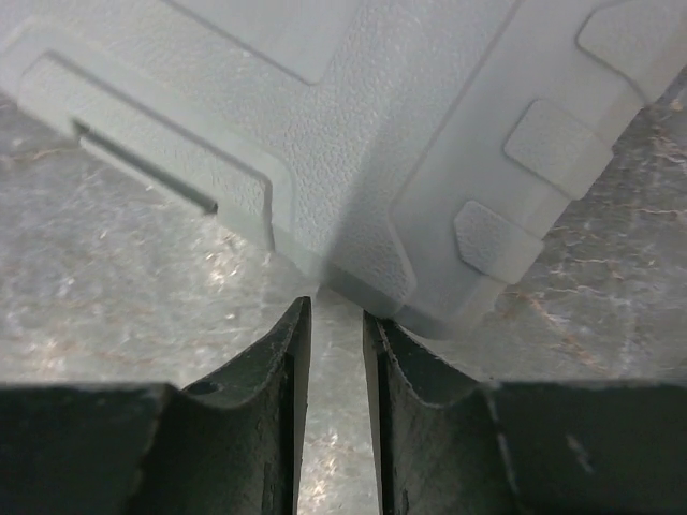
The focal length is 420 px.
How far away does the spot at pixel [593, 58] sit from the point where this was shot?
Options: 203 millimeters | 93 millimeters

93 millimeters

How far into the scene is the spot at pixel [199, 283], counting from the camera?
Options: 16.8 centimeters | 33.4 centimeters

16.8 centimeters

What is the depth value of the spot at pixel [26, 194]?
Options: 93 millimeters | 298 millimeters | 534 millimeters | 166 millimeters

166 millimeters

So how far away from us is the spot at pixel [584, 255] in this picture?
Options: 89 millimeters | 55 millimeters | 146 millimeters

146 millimeters

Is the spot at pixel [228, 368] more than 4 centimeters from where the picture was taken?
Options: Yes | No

Yes

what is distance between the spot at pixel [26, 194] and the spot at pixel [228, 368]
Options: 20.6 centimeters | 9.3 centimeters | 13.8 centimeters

13.8 centimeters

